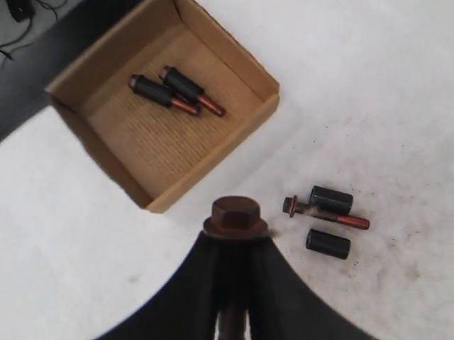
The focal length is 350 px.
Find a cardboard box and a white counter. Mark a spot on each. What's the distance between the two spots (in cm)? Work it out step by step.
Cardboard box: pixel (213, 159), depth: about 34.5 cm
White counter: pixel (397, 85), depth: about 37.2 cm
Gap in the image plane: about 20.8 cm
Depth gap = 37.2 - 34.5 = 2.7 cm
Total distance = sqrt(gap in the image plane^2 + depth gap^2) = sqrt(20.8^2 + 2.7^2) = 21.0 cm
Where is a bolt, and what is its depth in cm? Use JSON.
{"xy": [235, 214], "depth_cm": 10.4}
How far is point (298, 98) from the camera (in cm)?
38.1
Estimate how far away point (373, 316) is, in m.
0.319
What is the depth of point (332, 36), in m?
0.395
